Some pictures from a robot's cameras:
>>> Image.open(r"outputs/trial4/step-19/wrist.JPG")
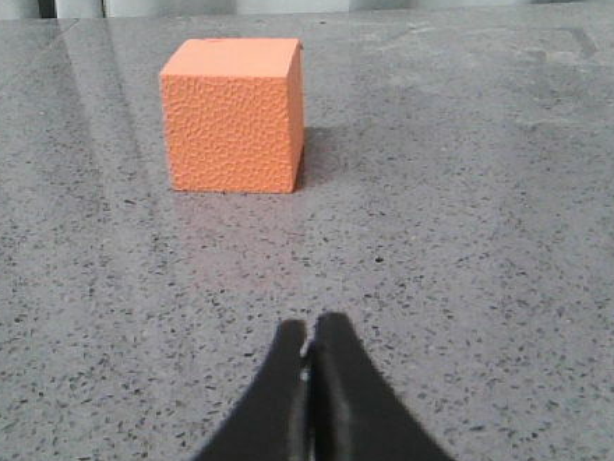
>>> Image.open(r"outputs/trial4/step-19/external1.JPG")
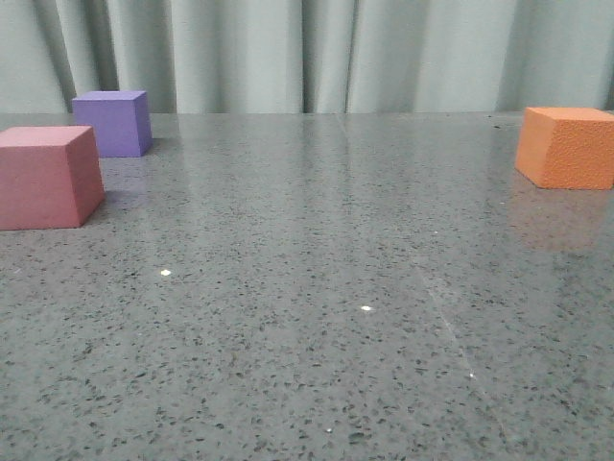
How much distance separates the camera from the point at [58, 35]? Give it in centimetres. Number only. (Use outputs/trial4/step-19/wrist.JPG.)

58

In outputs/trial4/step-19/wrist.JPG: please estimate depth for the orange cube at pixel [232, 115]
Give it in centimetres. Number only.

31

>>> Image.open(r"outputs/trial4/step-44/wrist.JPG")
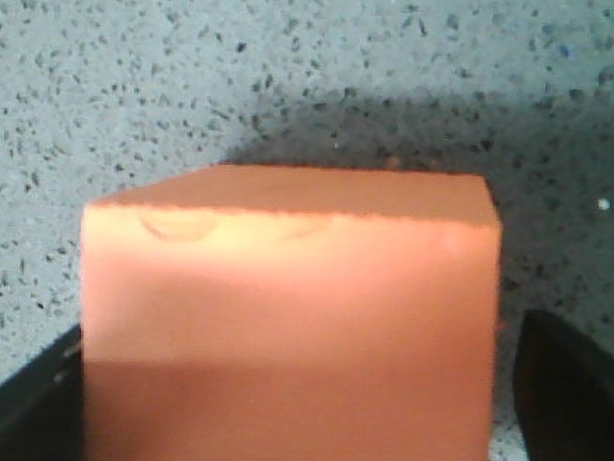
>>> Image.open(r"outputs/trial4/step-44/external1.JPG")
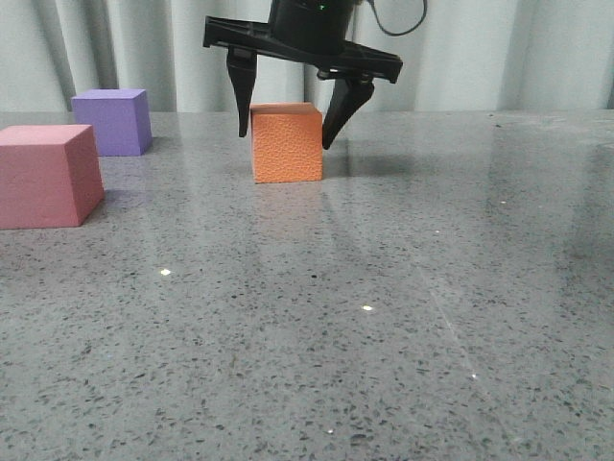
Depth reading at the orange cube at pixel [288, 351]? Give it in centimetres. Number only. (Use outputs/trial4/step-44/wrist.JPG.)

10

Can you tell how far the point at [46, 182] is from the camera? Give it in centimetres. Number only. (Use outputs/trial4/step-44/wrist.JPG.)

17

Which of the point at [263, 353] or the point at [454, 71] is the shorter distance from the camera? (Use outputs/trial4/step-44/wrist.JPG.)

point at [263, 353]

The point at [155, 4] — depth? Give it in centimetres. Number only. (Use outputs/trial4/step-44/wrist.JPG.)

15

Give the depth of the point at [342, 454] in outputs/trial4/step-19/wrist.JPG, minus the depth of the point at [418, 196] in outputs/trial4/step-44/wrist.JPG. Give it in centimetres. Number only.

-4

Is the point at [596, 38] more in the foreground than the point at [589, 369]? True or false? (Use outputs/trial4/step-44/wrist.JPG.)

False

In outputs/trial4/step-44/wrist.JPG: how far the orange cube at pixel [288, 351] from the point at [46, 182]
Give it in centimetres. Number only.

10

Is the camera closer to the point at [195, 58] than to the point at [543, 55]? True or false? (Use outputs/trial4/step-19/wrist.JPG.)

True

